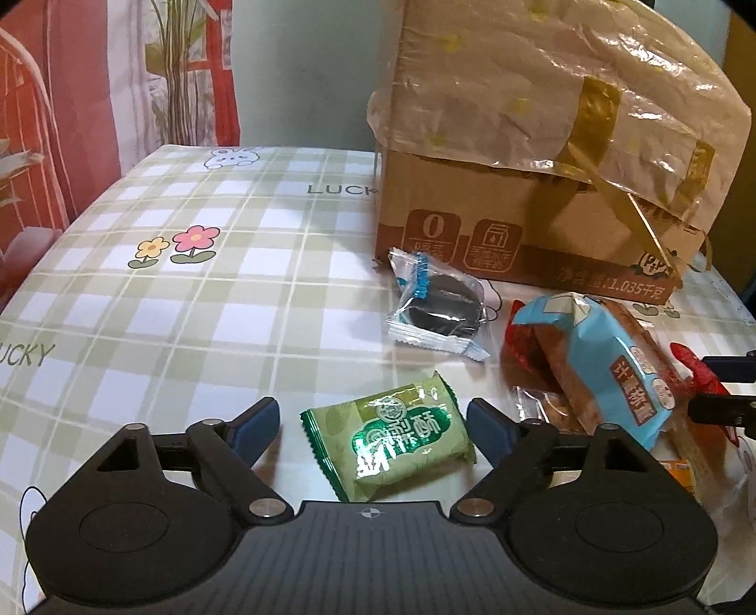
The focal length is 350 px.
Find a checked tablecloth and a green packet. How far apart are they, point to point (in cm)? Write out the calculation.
Checked tablecloth: pixel (189, 303), depth ~ 21.2 cm
Green packet: pixel (395, 450), depth ~ 14.4 cm
Gap in the image plane ~ 14.6 cm
Depth gap = 21.2 - 14.4 = 6.8 cm
Straight-line distance = sqrt(gap in the image plane**2 + depth gap**2) = sqrt(14.6**2 + 6.8**2) = 16.1 cm
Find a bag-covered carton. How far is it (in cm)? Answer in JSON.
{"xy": [544, 156], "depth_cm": 17.6}
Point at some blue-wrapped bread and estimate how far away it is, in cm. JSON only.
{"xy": [610, 369], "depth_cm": 13.9}
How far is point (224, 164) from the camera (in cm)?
37.1
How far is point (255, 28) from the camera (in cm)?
75.3
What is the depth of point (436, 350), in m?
0.203
